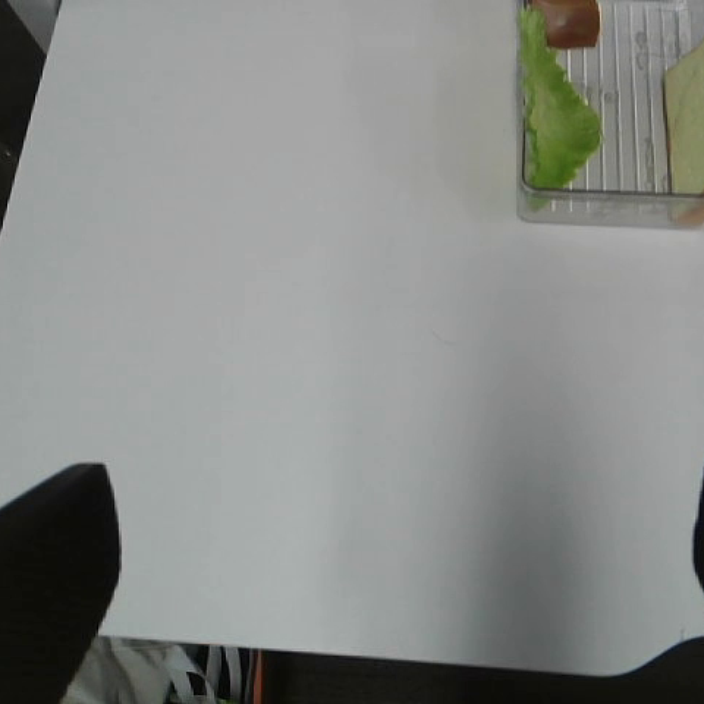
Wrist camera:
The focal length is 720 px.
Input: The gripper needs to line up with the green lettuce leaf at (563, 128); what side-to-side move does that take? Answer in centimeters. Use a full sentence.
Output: I need to move sideways to line up with the green lettuce leaf at (563, 128), and the move is 10.3 centimeters to the right.
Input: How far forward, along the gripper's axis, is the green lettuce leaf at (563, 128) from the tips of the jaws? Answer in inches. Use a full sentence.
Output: Along where the gripper points, the separation between its tips and the green lettuce leaf at (563, 128) is 14.3 inches.
